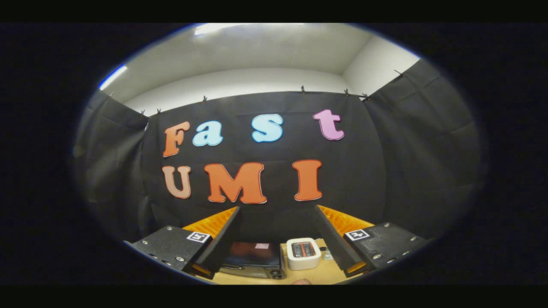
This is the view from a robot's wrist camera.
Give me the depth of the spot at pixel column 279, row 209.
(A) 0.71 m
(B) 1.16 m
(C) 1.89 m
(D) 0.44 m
A
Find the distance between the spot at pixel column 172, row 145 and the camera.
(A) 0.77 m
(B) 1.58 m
A
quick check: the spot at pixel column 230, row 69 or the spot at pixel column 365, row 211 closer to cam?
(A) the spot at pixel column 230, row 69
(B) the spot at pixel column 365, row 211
B
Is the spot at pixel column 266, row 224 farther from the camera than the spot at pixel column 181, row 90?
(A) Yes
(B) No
B
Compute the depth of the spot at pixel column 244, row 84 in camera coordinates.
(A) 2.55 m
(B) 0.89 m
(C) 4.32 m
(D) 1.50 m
D
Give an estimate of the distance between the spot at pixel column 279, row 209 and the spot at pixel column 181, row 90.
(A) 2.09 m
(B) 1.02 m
A
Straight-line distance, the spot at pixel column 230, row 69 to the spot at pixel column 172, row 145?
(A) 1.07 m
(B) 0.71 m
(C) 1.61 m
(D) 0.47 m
C
